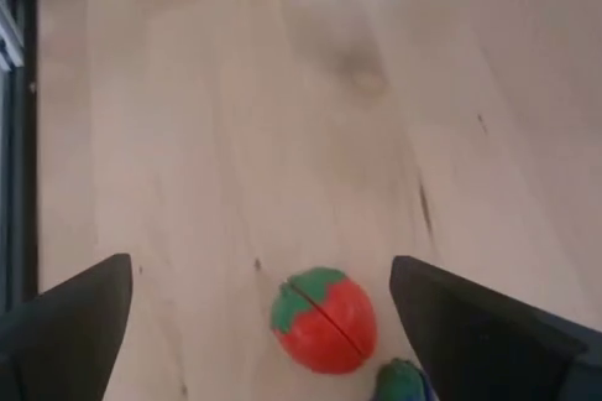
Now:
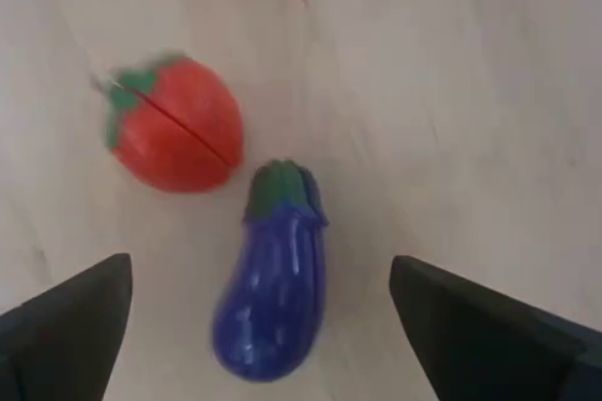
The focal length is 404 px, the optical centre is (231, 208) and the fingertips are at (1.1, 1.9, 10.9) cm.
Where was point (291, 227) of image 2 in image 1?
out of view
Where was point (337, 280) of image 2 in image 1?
out of view
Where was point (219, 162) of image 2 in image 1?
[356, 356]
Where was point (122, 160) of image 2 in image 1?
[282, 341]
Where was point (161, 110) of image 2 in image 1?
[324, 314]
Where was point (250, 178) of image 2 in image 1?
[376, 371]
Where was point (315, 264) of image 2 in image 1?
out of view
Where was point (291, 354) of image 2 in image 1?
out of view
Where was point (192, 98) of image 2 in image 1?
[348, 309]
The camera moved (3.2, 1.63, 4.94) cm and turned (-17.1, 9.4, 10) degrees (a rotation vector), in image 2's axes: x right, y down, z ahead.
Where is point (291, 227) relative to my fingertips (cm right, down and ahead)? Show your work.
Match in image 1: out of view, so can't triangulate
Estimated depth ≈ 12.4 cm
Right of the camera = (x - centre x) × depth / focal length = (291 - 231) × 12.4 / 404 = 1.8 cm
Down from the camera = (y - centre y) × depth / focal length = (227 - 208) × 12.4 / 404 = 0.6 cm
From the fingertips = (right, down, depth) - fingertips = (1.8, 0.6, 12.4) - (1.1, 1.9, 10.9) = (0.7, -1.3, 1.5) cm
Between the fingers? no
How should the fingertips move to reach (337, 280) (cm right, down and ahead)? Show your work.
Match in image 1: out of view, so can't triangulate
Estimated depth ≈ 14.8 cm
Right of the camera = (x - centre x) × depth / focal length = (337 - 231) × 14.8 / 404 = 3.9 cm
Down from the camera = (y - centre y) × depth / focal length = (280 - 208) × 14.8 / 404 = 2.6 cm
From the fingertips = (right, down, depth) - fingertips = (3.9, 2.6, 14.8) - (1.1, 1.9, 10.9) = (2.8, 0.7, 3.9) cm
Between the fingers? no
